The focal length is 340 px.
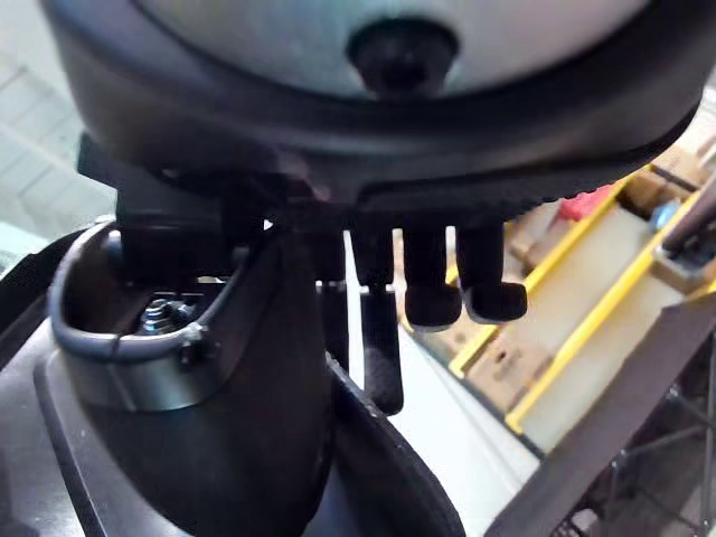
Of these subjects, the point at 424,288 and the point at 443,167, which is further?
the point at 424,288

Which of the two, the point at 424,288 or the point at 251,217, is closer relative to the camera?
the point at 251,217

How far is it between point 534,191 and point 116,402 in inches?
3.01

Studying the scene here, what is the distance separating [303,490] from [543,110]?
0.269 feet

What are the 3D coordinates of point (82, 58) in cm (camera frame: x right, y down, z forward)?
(-3.9, -3.0, 4.5)

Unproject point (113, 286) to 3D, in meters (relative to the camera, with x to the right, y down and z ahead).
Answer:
(-0.046, 0.002, 0.061)

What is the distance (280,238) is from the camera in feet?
0.221

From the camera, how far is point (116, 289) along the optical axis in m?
0.061

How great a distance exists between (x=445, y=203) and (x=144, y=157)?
0.053m

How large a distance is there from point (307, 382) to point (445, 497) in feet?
0.138

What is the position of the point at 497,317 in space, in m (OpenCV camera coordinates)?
(0.052, 0.017, 0.133)

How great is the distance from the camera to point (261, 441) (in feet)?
0.199

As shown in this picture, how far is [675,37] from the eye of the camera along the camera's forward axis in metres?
0.043

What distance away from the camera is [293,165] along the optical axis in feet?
0.178

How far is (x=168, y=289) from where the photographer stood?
0.061 meters

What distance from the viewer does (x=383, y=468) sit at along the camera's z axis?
7.6cm

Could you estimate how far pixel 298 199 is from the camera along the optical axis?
0.066m

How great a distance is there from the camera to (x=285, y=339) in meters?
0.065

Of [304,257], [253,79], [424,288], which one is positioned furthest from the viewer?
[424,288]

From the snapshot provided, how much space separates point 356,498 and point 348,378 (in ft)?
0.085

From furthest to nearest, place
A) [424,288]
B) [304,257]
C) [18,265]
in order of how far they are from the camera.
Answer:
[18,265]
[424,288]
[304,257]

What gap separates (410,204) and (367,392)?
0.290 ft

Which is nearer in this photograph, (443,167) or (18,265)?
(443,167)
